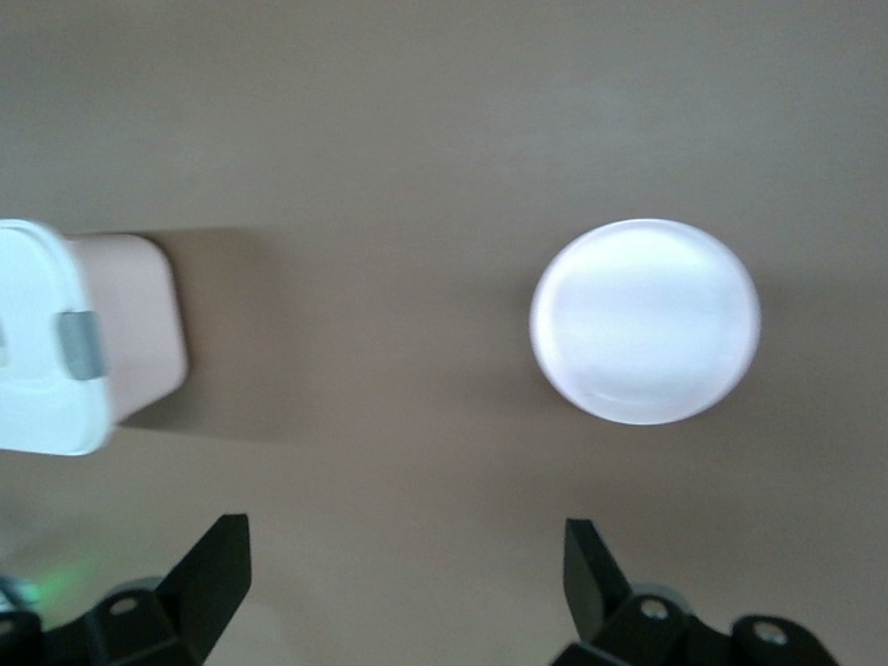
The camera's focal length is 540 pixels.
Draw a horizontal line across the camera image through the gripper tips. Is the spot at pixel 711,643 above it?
No
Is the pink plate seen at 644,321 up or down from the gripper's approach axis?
Up
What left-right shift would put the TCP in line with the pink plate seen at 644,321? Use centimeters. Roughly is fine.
19 cm to the right
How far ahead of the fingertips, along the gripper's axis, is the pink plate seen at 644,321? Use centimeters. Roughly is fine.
About 32 cm
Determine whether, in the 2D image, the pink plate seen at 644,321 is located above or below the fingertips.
Above
